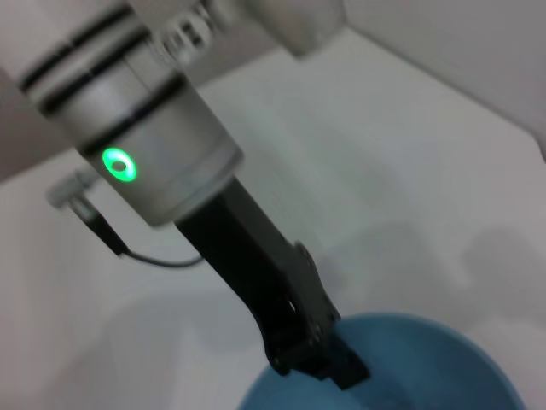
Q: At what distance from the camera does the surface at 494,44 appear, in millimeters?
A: 503 millimeters
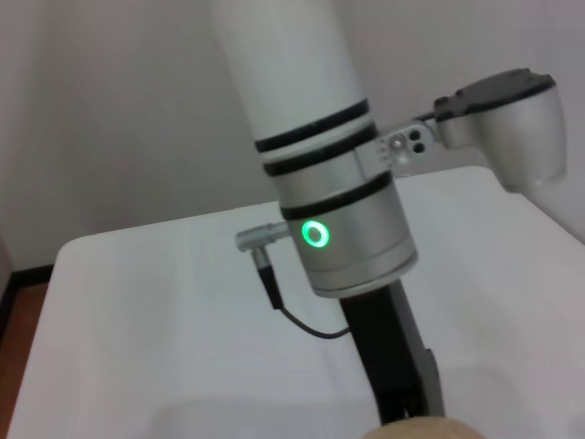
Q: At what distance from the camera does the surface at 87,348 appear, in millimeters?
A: 530 millimeters
